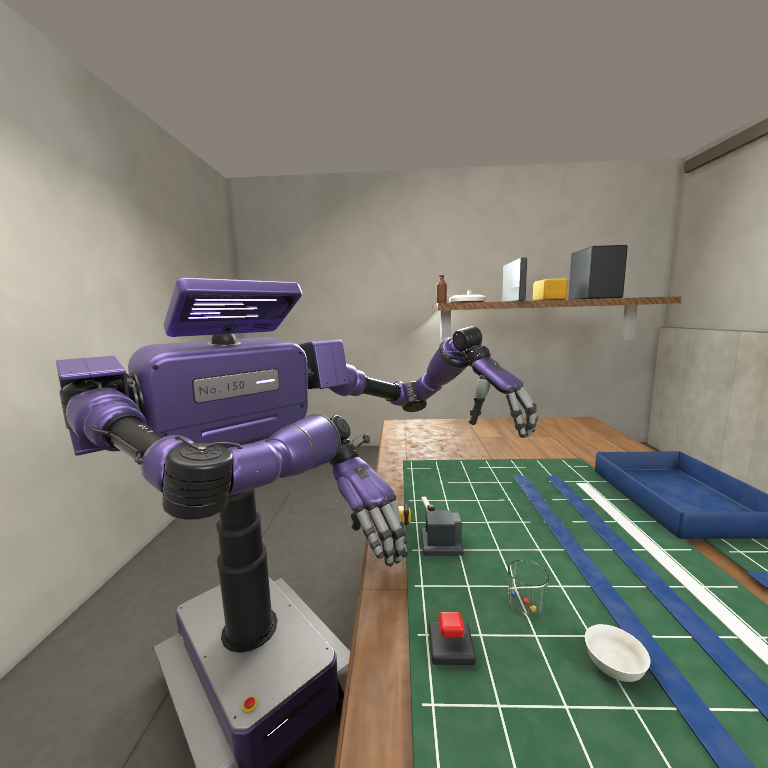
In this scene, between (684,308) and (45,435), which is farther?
(684,308)

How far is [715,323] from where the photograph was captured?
318.7 cm

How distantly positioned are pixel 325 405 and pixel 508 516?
3.026 metres

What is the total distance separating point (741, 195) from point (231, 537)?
4.268 m

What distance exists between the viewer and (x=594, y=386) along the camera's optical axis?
395.0 cm

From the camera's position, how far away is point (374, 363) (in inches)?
157.12

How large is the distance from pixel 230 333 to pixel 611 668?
1239 mm

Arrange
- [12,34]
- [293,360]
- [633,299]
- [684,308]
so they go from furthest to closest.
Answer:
[684,308], [633,299], [12,34], [293,360]

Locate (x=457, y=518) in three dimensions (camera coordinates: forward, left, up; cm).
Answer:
(111.6, -22.3, -40.8)

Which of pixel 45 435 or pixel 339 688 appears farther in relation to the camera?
pixel 45 435

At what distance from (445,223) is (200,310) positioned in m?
3.260

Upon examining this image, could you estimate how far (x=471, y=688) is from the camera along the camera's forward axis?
0.703 m

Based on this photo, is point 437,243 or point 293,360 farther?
point 437,243

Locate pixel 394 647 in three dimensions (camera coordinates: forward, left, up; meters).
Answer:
(0.806, -0.023, -0.578)

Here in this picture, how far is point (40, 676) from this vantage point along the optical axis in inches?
61.12

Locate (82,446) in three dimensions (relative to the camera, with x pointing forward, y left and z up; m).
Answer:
(0.952, 0.781, -0.162)

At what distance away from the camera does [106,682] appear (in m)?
1.519

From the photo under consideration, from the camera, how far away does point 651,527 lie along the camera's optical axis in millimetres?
1199

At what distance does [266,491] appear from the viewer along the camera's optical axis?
10.315 feet

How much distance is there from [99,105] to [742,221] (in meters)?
4.575

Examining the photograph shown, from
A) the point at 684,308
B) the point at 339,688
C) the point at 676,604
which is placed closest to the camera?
the point at 676,604

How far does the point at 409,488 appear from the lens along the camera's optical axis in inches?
59.52

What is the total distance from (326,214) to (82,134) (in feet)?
6.725
